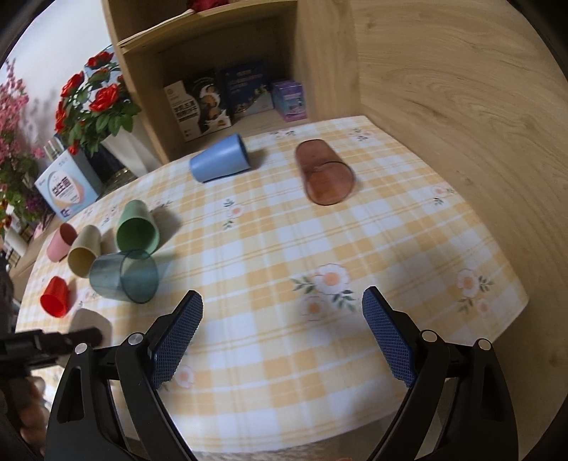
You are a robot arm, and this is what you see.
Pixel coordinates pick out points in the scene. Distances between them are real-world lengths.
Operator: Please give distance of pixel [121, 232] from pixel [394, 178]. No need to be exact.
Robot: 44 centimetres
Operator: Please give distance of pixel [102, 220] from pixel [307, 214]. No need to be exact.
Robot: 50 centimetres
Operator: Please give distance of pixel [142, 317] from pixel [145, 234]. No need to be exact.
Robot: 15 centimetres
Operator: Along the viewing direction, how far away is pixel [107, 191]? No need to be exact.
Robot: 60 centimetres
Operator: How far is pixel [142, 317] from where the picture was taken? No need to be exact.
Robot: 23 centimetres
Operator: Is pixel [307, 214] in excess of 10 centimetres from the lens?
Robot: yes
